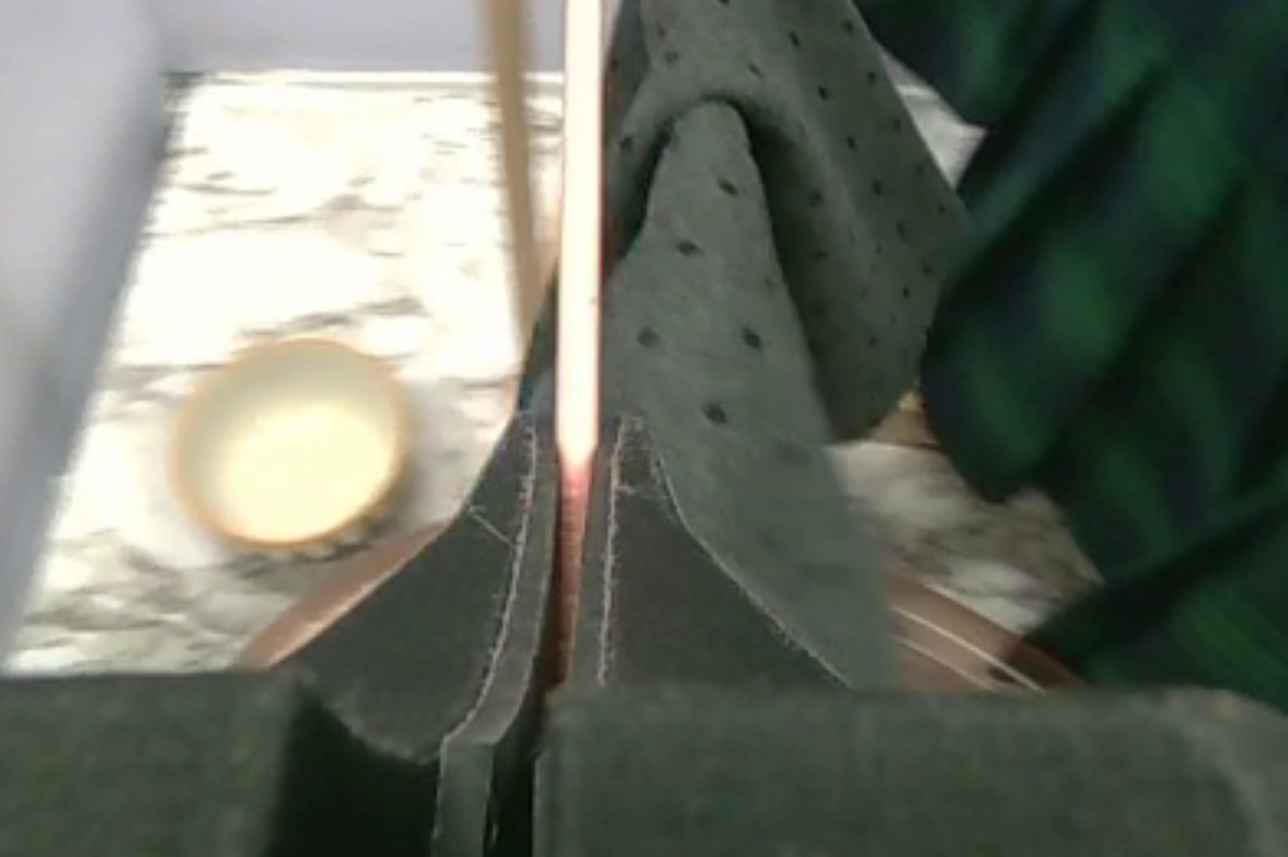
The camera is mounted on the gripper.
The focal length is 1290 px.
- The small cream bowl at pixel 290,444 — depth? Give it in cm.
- 64.5 cm
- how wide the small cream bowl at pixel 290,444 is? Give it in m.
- 0.118 m
